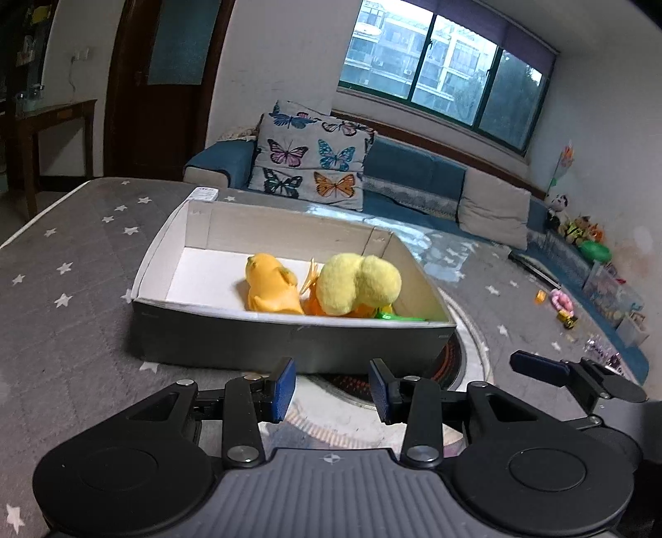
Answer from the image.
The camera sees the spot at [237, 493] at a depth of 0.05 m.
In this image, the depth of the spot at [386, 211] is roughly 1.69 m.
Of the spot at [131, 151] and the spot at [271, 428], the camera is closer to the spot at [271, 428].
